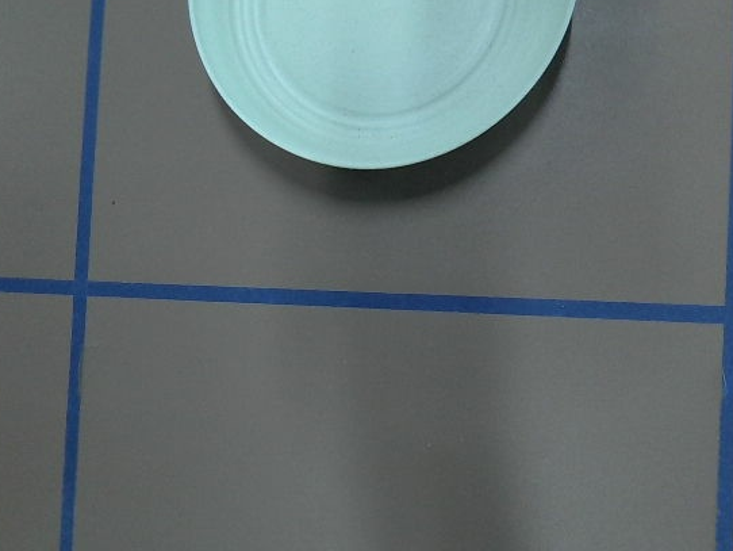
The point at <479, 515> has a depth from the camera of 37 cm.
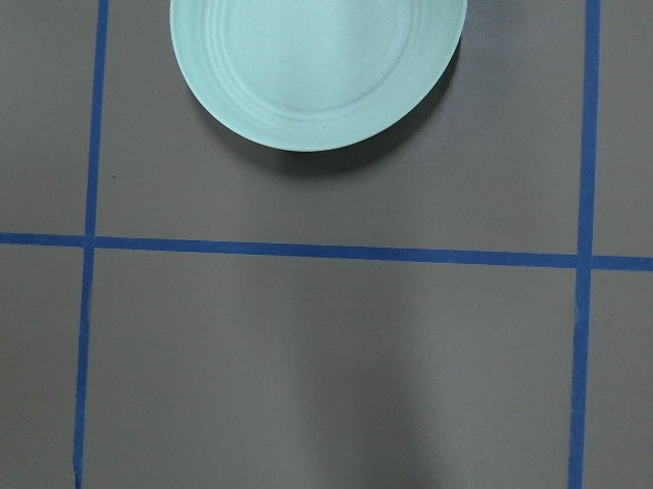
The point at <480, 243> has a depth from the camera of 36 cm.
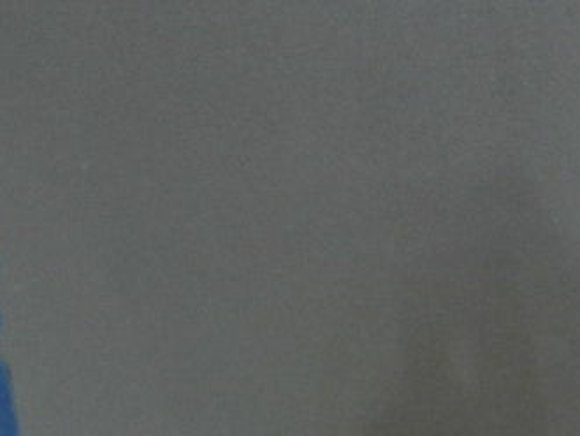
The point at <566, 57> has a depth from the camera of 17 cm.
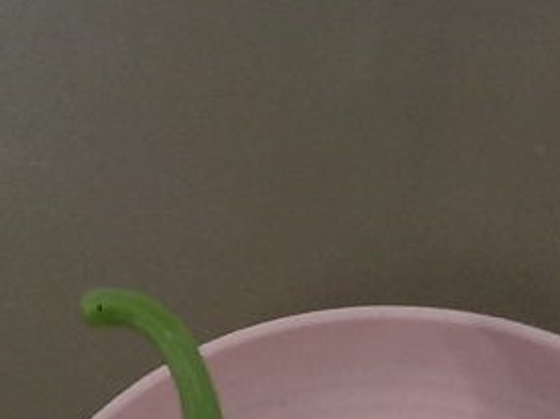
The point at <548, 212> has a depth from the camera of 25 cm.
